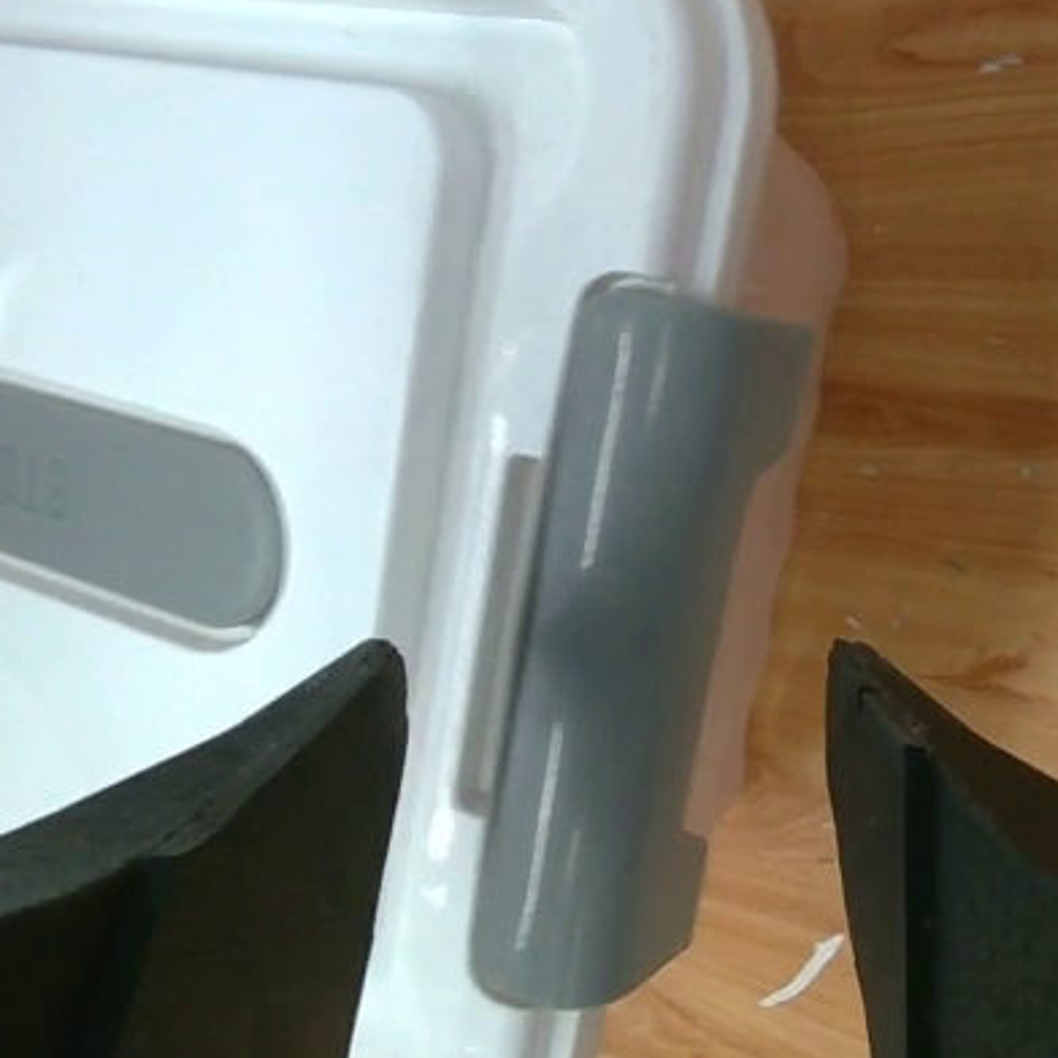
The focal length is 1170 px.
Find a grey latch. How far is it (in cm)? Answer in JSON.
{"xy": [683, 391], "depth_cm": 15.2}
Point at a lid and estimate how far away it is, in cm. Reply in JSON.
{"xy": [117, 190], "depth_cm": 19.2}
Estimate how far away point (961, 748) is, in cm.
10.4
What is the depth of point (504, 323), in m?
0.17
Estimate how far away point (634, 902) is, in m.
0.17
